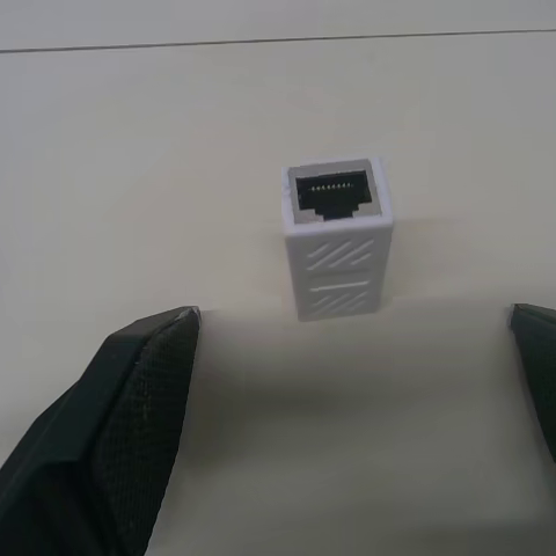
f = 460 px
Input: Where along the depth axis is the white coupler, counting from the camera? Answer in cm. Leave out the unit.
Output: 8.6
Input: Could a parallel gripper set to 4 cm close around the white coupler? Reply YES or NO.
Output: YES
